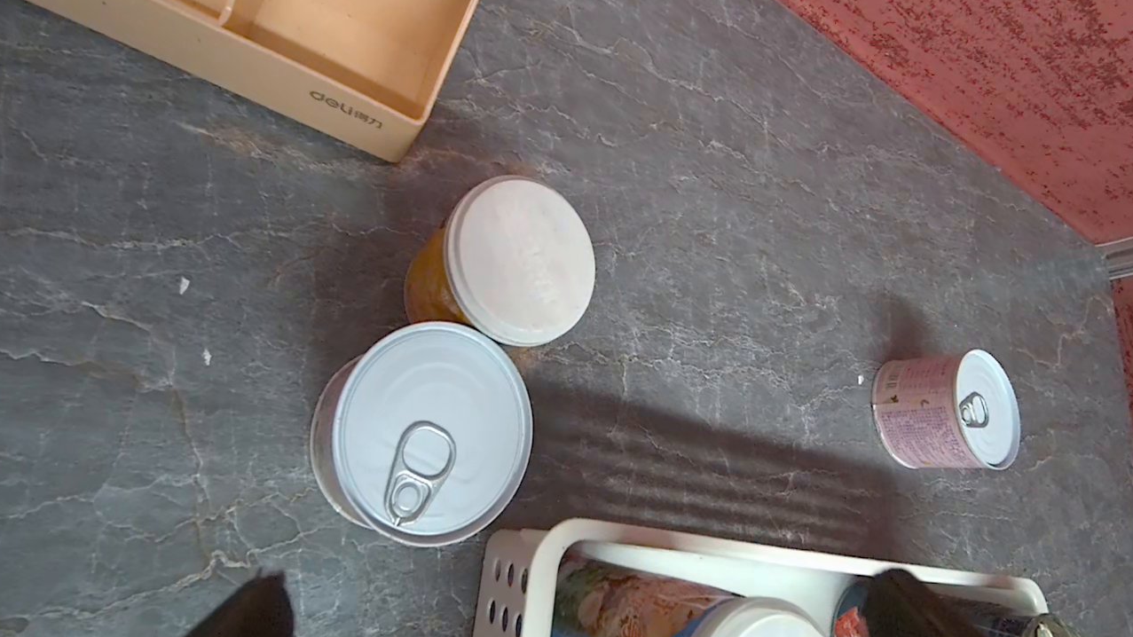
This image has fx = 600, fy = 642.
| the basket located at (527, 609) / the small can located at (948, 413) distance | 329 mm |
